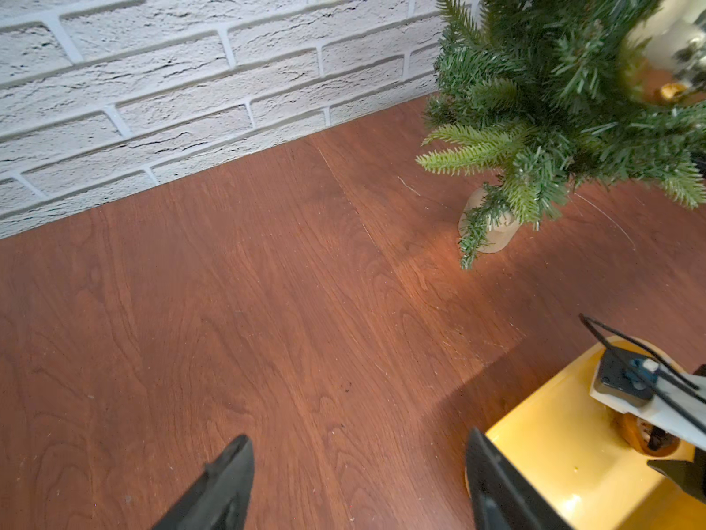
Is the satin gold bauble on the gripper's right or left side?
right
How far forward is the satin gold bauble, measured from the fingertips along where the gripper points?
4.4in
Homework: in the wrist camera image, how far above or below the gripper axis is the satin gold bauble?
4.6in up
